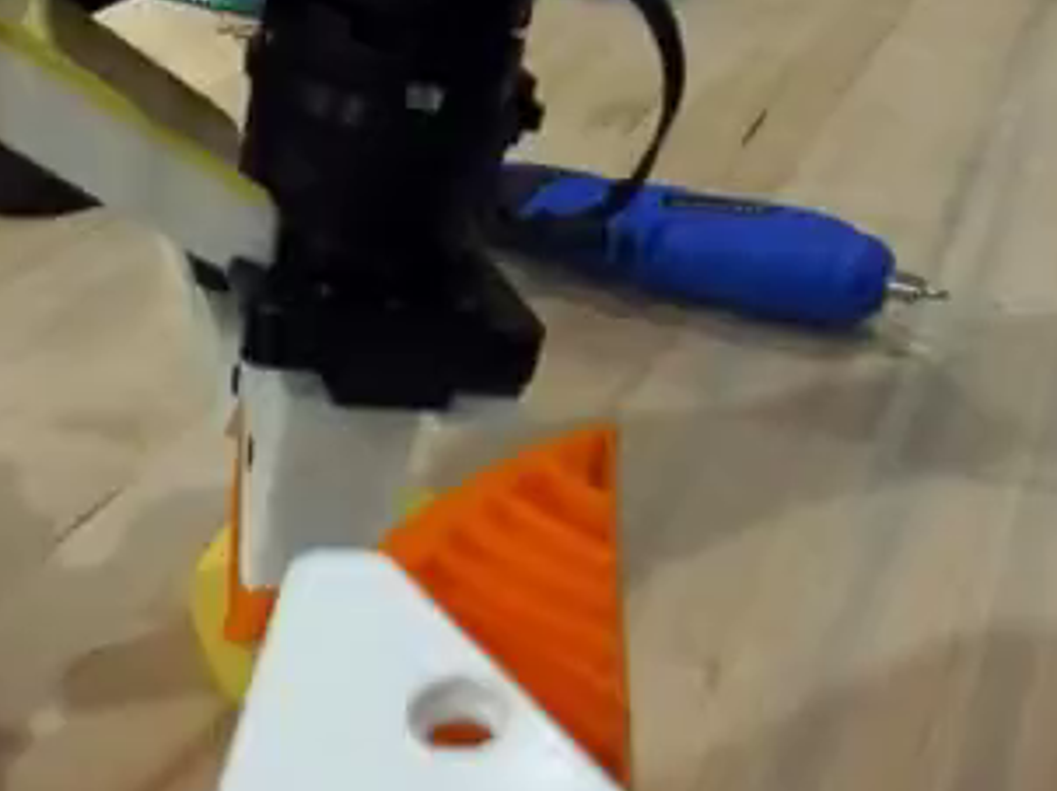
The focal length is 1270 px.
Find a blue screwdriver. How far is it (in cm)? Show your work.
Location: (775, 264)
Opposite edges: (504, 218), (943, 290)
Apparent size = sqrt((943 - 504)**2 + (290 - 218)**2) = 445 px
Physical size ~ 19.5 cm
Depth = focal length * physical size / apparent size = 1270 * 19.5 / 445 = 55.7 cm
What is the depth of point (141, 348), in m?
0.508
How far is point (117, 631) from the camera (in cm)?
38.4
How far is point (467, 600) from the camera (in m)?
0.154
